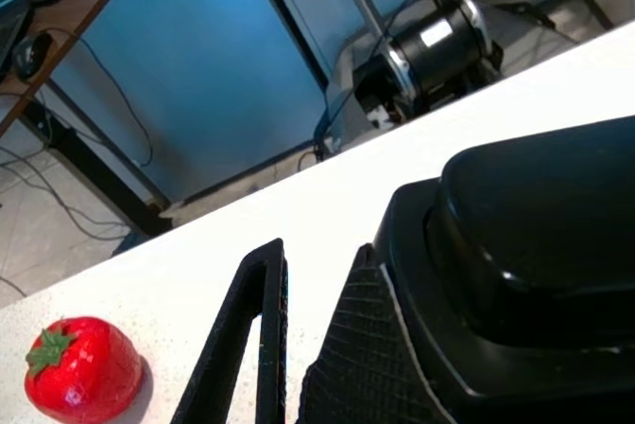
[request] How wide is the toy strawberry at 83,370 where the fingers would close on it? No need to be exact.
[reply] about 8cm
